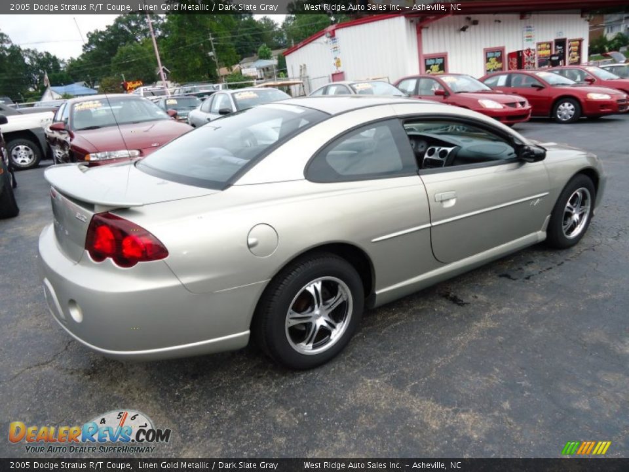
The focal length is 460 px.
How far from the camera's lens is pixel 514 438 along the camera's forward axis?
2.03 metres

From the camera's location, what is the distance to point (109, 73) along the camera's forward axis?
253 feet

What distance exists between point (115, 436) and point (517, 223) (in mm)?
2928

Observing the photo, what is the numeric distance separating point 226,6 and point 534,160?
49.4 metres

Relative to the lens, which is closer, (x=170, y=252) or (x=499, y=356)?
(x=170, y=252)

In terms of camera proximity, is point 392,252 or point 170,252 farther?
point 392,252

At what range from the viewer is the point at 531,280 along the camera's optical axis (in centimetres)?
349

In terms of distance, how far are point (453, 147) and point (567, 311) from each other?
145 cm

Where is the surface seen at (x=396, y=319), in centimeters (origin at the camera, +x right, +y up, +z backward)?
(55, -56, -305)

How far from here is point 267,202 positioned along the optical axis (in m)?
2.26

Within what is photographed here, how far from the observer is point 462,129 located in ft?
11.6

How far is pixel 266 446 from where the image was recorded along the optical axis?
2053 mm

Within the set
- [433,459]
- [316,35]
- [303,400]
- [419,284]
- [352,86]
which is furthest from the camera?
[316,35]

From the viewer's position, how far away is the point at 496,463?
6.28ft

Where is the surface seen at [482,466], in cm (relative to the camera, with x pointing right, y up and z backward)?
(70, -96, -190)

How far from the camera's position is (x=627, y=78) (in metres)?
14.1

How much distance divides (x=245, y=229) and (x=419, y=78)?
36.5 ft

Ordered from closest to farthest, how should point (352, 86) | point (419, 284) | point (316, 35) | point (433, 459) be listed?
point (433, 459) < point (419, 284) < point (352, 86) < point (316, 35)

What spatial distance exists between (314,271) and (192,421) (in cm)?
94

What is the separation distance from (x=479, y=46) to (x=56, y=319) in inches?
822

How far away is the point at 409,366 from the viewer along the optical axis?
2549 mm

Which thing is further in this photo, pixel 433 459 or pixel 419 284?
pixel 419 284

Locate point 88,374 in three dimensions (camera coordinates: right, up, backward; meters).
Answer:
(-1.28, -0.79, -2.61)
